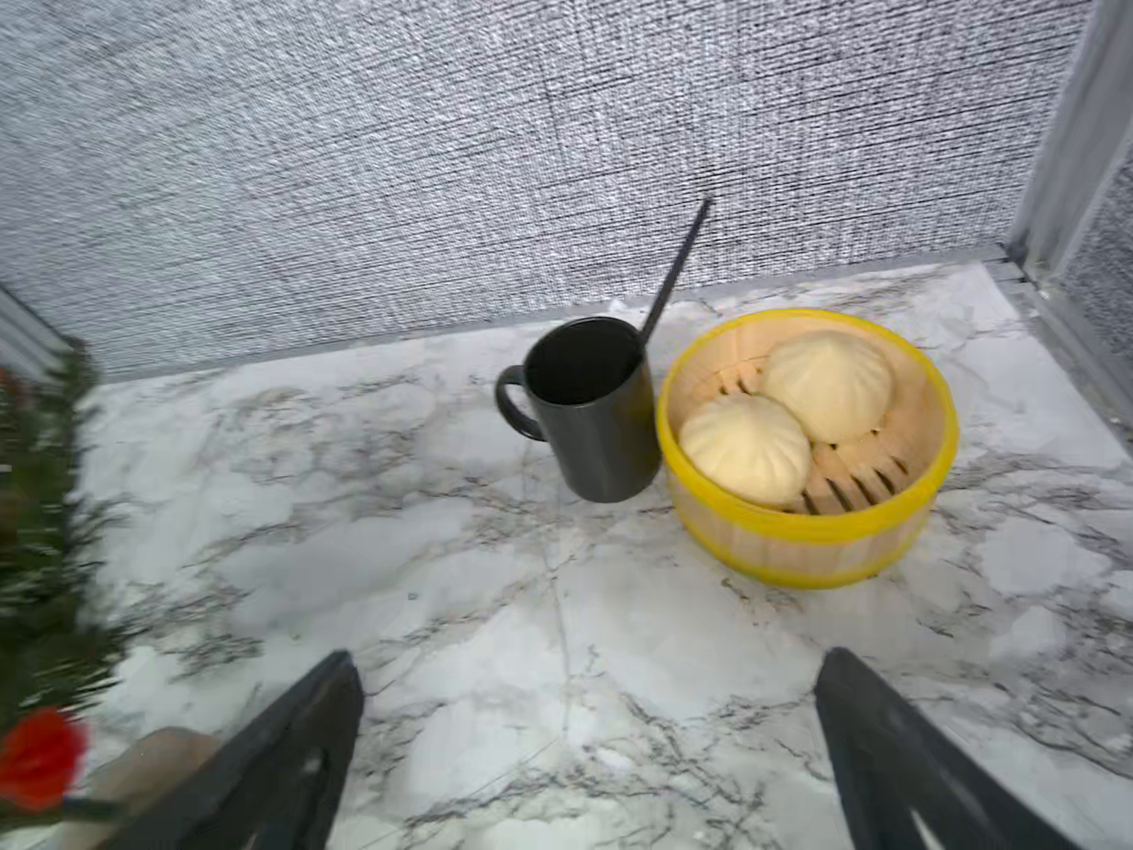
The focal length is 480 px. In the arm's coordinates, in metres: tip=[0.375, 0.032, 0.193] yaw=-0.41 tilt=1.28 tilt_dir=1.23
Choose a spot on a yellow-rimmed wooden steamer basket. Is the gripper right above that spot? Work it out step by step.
Yellow-rimmed wooden steamer basket: pixel (830, 541)
Where the gripper would land: (676, 834)
Error right in the picture ≈ 0.094 m
Error up in the picture ≈ 0.097 m
Picture right, in the arm's axes = (cos(yaw), sin(yaw)) = (cos(-0.41), sin(-0.41)) = (0.917, -0.399)
Picture up, in the arm's axes = (-sin(yaw), cos(yaw)) = (0.399, 0.917)
Move = error right × picture right + error up × picture up = 0.094 × (0.917, -0.399) + 0.097 × (0.399, 0.917) = (0.125, 0.051) m
Goal = tip + move = (0.375, 0.032) + (0.125, 0.051) = (0.500, 0.083) m
Distance to move = √(0.125² + 0.051²) = 0.135 m
Lined up (within 0.02 m)? 0.135 ≥ 0.02, so no
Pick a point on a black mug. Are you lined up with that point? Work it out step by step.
Black mug: pixel (585, 379)
Where the gripper would land: (676, 834)
Error right in the picture ≈ -0.030 m
Error up in the picture ≈ 0.233 m
Picture right, in the arm's axes = (cos(yaw), sin(yaw)) = (cos(-0.41), sin(-0.41)) = (0.917, -0.399)
Picture up, in the arm's axes = (-sin(yaw), cos(yaw)) = (0.399, 0.917)
Move = error right × picture right + error up × picture up = -0.030 × (0.917, -0.399) + 0.233 × (0.399, 0.917) = (0.065, 0.226) m
Goal = tip + move = (0.375, 0.032) + (0.065, 0.226) = (0.440, 0.258) m
Distance to move = √(0.065² + 0.226²) = 0.235 m
Lined up (within 0.02 m)? 0.235 ≥ 0.02, so no
